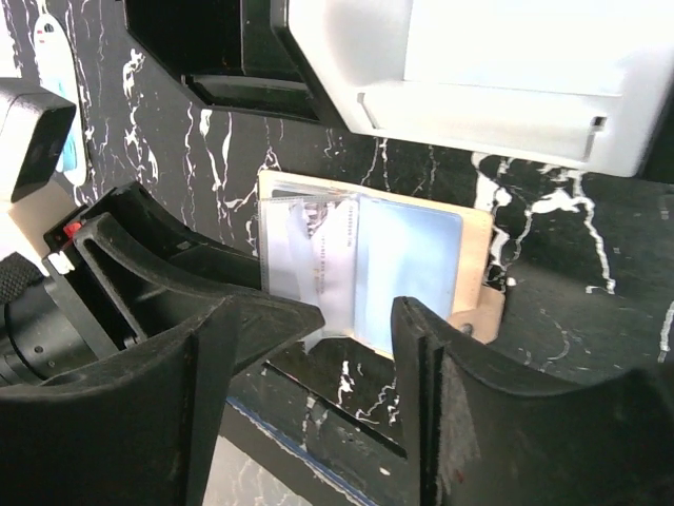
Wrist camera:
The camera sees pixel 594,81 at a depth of 16.6 centimetres.
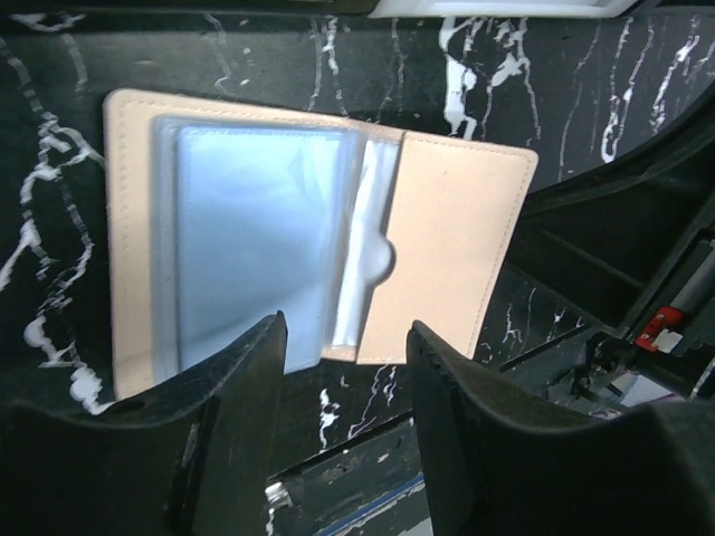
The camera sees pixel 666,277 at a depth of 15.6 centimetres.
